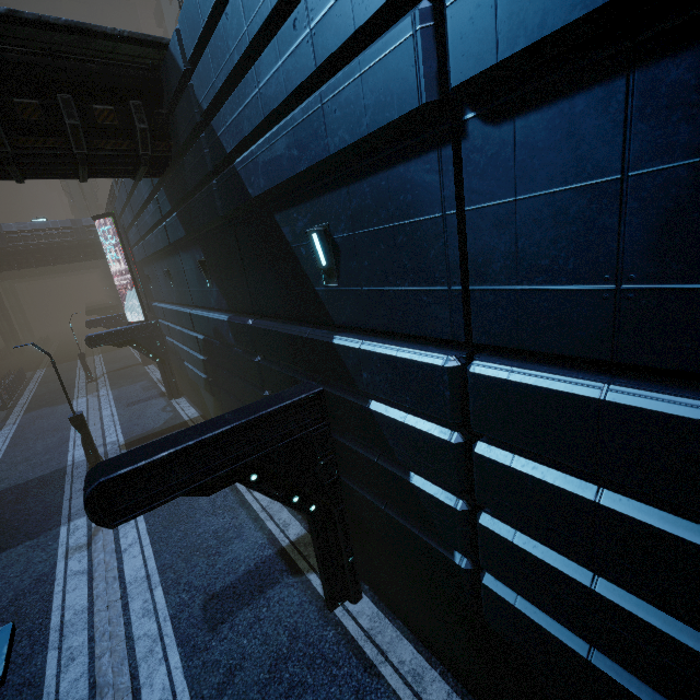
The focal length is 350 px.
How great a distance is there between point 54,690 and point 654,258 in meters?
11.4

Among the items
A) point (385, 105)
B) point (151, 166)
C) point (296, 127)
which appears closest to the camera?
point (385, 105)

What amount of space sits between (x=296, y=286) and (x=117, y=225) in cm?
1965

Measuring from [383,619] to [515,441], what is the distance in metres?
5.95

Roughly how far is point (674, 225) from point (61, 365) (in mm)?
48004

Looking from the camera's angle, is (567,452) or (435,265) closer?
(567,452)

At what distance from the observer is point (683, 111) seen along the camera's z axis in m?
2.06

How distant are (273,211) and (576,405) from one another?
18.2ft

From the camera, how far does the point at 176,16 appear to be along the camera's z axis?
3984 centimetres

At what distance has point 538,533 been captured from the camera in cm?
348

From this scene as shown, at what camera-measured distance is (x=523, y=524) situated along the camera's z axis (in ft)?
11.8

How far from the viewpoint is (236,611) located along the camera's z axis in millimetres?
7715

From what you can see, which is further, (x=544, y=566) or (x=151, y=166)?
(x=151, y=166)

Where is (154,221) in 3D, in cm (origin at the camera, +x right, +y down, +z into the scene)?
(-749, -493, 1342)

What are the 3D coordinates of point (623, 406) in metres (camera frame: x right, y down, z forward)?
(2.00, 0.41, 2.56)

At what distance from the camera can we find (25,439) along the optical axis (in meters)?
19.2

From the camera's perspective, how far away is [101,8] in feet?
172

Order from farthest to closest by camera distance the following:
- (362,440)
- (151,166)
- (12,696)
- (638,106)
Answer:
(151,166) → (12,696) → (362,440) → (638,106)

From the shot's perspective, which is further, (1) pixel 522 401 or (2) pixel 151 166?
(2) pixel 151 166

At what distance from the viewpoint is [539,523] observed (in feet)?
11.3

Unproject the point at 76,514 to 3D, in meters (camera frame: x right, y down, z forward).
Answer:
(-9.38, 5.64, 11.98)

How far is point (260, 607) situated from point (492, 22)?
10039mm

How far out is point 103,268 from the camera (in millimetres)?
48344
